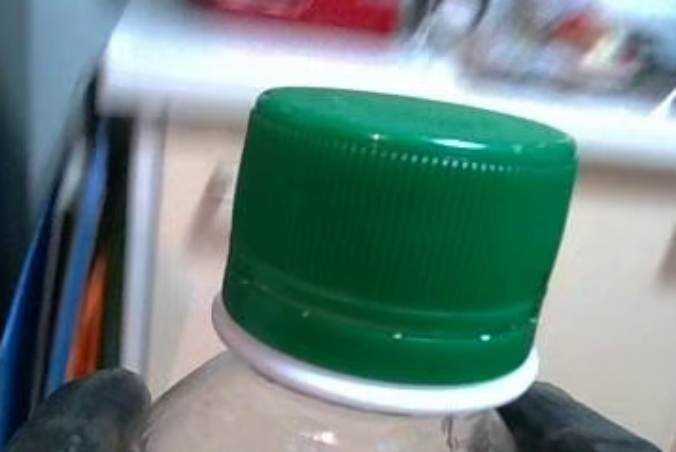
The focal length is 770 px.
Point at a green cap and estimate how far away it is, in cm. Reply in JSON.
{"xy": [395, 226], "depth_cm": 6.0}
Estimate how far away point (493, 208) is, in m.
0.06
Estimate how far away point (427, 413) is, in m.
0.07
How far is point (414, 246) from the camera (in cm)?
6.1
